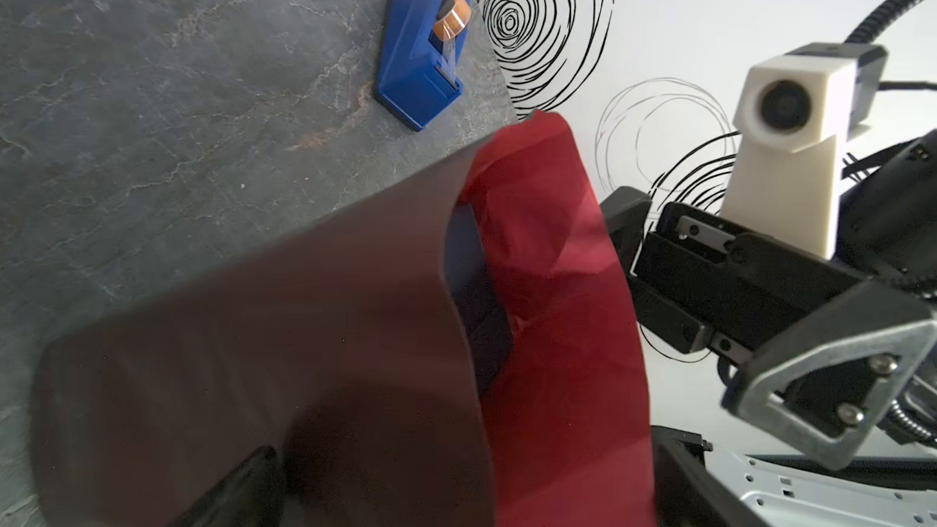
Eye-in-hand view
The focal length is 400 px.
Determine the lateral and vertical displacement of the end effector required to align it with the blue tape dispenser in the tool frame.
1.5 inches left and 3.6 inches up.
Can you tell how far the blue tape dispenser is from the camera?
Approximately 14.7 inches.
